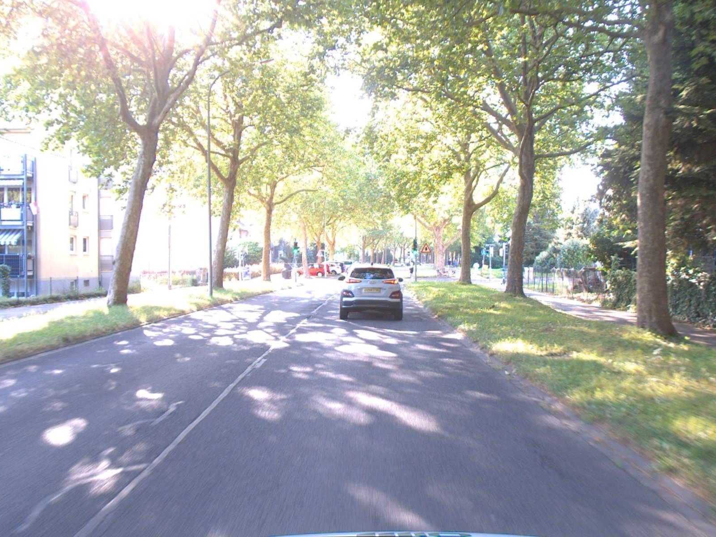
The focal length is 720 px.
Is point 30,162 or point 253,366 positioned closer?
point 253,366

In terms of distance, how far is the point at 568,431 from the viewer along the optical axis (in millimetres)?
6691

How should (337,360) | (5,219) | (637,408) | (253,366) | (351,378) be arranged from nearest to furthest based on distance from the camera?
1. (637,408)
2. (351,378)
3. (253,366)
4. (337,360)
5. (5,219)

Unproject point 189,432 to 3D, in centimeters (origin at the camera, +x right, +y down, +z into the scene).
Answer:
(-153, 142, 661)

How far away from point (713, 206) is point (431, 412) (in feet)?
39.3

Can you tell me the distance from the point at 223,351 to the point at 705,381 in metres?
7.76

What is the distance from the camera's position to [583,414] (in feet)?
24.1

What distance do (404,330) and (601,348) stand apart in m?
6.71

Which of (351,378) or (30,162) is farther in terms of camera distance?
(30,162)

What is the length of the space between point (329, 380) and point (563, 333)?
6418 mm

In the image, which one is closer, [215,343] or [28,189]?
[215,343]

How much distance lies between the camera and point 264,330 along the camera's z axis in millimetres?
16675

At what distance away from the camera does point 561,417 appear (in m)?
7.39

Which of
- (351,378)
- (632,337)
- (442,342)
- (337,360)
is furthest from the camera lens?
(442,342)

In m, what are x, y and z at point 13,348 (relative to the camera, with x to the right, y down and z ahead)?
(-5.58, 1.24, 11.84)

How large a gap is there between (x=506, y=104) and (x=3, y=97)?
18658 millimetres

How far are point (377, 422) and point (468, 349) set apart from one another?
250 inches

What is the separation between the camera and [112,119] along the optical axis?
24748 mm

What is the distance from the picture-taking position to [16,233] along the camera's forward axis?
1648 inches

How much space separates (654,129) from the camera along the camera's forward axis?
14.4 metres

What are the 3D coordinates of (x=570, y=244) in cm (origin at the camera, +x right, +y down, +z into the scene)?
(2202, -240, 7415)

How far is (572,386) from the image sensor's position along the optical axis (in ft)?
26.2

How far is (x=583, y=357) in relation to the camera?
10.5 m
